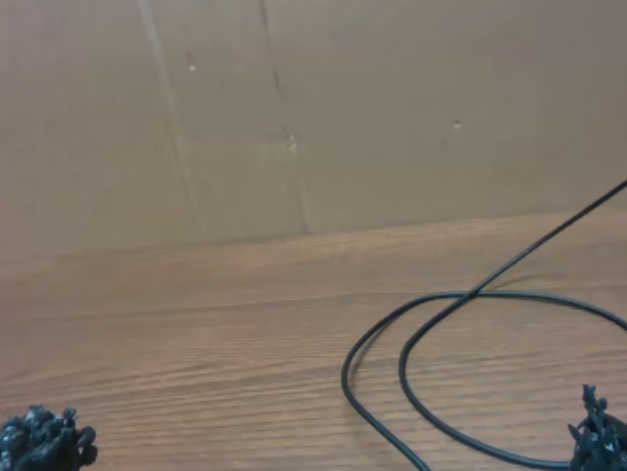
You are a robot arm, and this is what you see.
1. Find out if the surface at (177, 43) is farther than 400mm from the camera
Yes.
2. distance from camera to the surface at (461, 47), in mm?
Roughly 543mm from the viewpoint.
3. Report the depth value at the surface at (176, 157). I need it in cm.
66cm from the camera.
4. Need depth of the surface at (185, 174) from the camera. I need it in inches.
That's 26in.
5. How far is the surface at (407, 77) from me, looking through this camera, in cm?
Depth: 57cm.
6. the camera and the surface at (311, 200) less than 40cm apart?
No.
